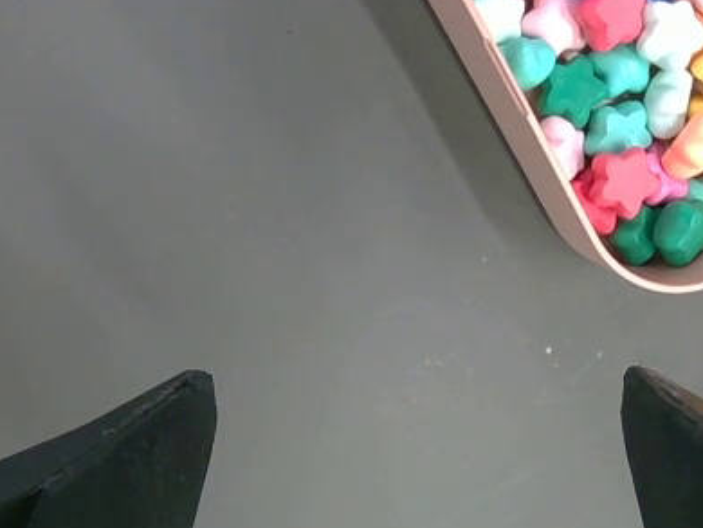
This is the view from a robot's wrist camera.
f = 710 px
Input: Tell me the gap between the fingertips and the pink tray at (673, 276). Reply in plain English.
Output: From the fingertips, the distance to the pink tray at (673, 276) comes to 5.1 in.
